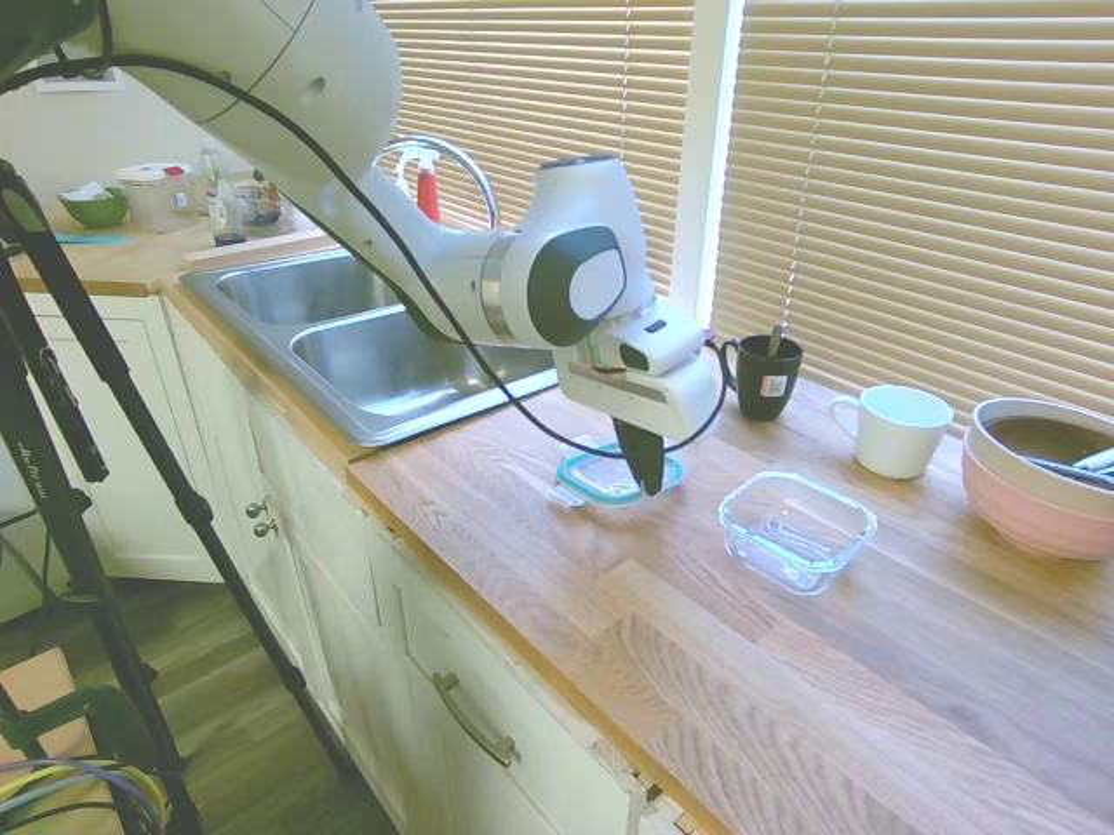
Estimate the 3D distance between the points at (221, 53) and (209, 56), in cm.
0.6
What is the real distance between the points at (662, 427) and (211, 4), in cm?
45.7
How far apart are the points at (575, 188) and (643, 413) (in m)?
0.219
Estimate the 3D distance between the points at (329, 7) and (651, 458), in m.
0.487
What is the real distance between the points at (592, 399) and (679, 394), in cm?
14.5
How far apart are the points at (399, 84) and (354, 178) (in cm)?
5.7
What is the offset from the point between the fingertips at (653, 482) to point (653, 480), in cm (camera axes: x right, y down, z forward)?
-0.2, -0.3, -1.6
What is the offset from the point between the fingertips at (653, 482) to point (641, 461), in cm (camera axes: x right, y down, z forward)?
-1.6, -2.4, -2.5
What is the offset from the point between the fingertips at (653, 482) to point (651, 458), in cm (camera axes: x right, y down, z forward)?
-0.7, -2.8, -3.6
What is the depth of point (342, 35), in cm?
33.0
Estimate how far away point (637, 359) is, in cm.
58.2
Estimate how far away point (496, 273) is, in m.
0.510
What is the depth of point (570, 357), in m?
0.706
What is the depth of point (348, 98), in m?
0.343
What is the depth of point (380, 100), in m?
0.357
